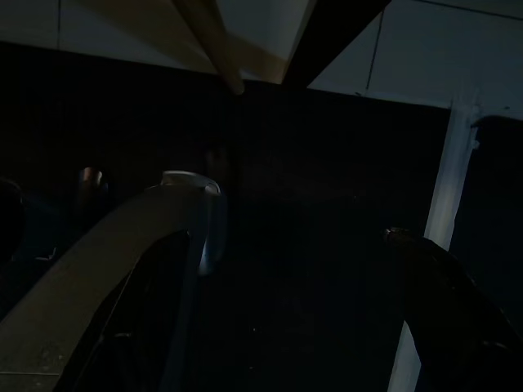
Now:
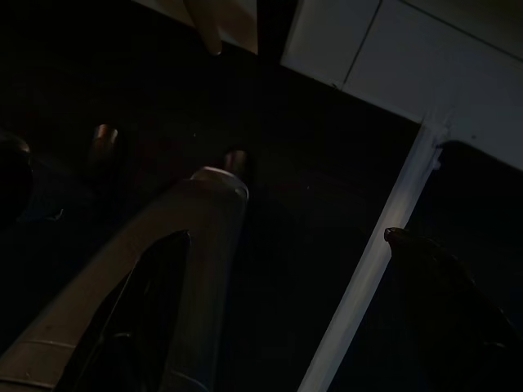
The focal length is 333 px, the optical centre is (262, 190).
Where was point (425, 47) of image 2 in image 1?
[438, 35]
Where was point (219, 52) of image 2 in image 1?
[243, 90]
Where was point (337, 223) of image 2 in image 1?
[391, 223]
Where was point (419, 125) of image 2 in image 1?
[449, 110]
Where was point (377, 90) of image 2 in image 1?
[400, 87]
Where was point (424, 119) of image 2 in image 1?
[452, 104]
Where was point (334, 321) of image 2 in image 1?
hidden
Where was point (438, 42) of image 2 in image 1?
[449, 26]
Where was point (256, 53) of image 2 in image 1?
[278, 83]
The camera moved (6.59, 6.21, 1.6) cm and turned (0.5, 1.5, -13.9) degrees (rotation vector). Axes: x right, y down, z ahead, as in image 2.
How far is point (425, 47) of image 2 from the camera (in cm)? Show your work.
In image 1: (438, 35)
Lens distortion: small
Corrected for the turn = (438, 35) rotated by (-0.5, -1.5, 13.9) degrees = (457, 86)
Disparity in y = 86 - 47 = 39 px
Pixels from centre = 86 - 190 = -104 px
Depth = (focal length · move down - pixels from centre · move ahead) / disparity = (333 · 6.21 - (-104) · 1.6) / 39 = (2067.93 - (-166.4)) / 39 = 2234.33 / 39 = 57.3 cm
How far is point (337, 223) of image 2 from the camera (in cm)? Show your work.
In image 1: (391, 223)
Lens distortion: small
Corrected for the turn = (391, 223) rotated by (-0.5, -1.5, 13.9) degrees = (369, 254)
Disparity in x = 369 - 337 = 32 px
Pixels from centre = 369 - 262 = 107 px
Depth = (focal length · move right - pixels from centre · move ahead) / disparity = (333 · 6.59 - 107 · 1.6) / 32 = (2194.47 - 171.2) / 32 = 2023.27 / 32 = 63.2 cm
